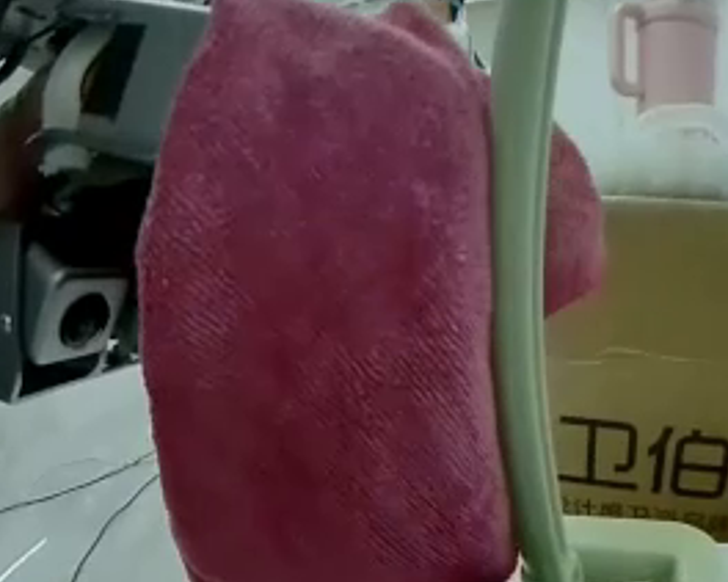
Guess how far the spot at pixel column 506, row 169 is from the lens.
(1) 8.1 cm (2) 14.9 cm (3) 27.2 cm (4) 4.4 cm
(1) 8.1 cm
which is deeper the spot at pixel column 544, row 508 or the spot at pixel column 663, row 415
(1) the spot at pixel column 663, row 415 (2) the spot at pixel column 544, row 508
(1) the spot at pixel column 663, row 415
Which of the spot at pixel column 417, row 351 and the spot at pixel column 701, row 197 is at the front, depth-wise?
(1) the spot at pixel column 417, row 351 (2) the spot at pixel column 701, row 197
(1) the spot at pixel column 417, row 351
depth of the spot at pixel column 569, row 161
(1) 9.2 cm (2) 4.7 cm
(1) 9.2 cm
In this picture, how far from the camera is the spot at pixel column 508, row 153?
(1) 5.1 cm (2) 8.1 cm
(2) 8.1 cm
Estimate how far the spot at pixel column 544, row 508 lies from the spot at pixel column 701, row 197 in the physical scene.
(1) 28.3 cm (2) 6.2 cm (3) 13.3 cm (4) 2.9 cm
(1) 28.3 cm
